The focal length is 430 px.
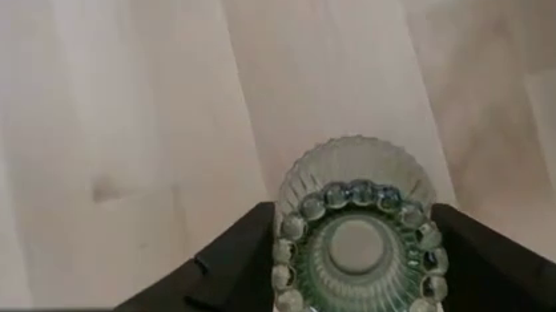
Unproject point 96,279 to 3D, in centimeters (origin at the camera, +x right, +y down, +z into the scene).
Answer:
(-9.6, 6.6, 24.0)

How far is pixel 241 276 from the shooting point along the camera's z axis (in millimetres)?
70

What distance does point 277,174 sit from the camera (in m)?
0.23

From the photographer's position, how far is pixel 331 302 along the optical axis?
92 millimetres

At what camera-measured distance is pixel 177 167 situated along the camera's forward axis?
0.771 ft

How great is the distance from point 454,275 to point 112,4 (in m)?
0.23

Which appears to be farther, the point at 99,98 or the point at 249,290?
the point at 99,98

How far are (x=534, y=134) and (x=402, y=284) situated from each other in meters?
0.16

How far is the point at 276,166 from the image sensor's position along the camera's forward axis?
0.743 feet

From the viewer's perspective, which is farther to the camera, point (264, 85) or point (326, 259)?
point (264, 85)

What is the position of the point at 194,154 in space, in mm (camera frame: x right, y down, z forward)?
(-43, -1, 234)

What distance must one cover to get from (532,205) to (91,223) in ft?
0.76

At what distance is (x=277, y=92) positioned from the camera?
22.8cm

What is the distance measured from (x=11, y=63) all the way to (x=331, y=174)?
22.9cm

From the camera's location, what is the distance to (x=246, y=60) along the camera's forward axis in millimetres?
232

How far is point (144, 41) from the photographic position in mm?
241

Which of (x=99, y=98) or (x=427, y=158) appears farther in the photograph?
(x=99, y=98)
